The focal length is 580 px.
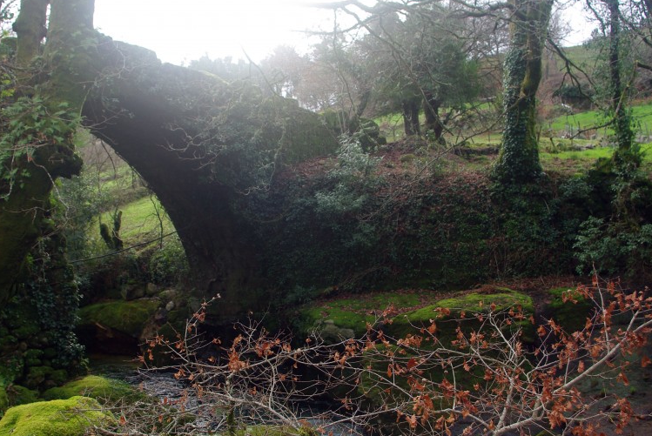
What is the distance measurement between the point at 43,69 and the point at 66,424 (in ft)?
22.1

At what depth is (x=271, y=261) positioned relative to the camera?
1480cm

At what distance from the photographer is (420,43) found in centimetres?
870

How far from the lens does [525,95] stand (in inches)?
511

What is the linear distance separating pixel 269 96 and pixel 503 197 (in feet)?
18.8

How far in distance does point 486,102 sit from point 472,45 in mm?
6434

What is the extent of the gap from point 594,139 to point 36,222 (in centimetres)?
1726

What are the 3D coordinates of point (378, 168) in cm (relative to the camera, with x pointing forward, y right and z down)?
(1422, 127, -121)

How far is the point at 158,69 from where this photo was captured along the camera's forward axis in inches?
480

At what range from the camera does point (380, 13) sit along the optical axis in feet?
24.6

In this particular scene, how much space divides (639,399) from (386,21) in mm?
7381

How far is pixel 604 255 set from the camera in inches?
460

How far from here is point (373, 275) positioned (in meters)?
14.0

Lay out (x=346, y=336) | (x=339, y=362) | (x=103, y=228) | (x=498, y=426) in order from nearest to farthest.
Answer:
(x=498, y=426) < (x=339, y=362) < (x=346, y=336) < (x=103, y=228)

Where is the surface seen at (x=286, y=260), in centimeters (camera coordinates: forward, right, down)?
(1458, -100, 109)

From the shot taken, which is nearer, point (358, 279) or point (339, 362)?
point (339, 362)

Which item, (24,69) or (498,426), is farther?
(24,69)

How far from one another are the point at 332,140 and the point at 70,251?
7891 millimetres

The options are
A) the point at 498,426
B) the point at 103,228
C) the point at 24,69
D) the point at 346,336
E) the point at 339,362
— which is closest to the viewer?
the point at 498,426

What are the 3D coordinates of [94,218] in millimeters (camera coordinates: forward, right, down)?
(16698, -6855, 25)

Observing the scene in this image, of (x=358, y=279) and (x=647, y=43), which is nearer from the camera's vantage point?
(x=647, y=43)

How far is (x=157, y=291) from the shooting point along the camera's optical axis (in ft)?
53.9

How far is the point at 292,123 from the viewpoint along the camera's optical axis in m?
14.8
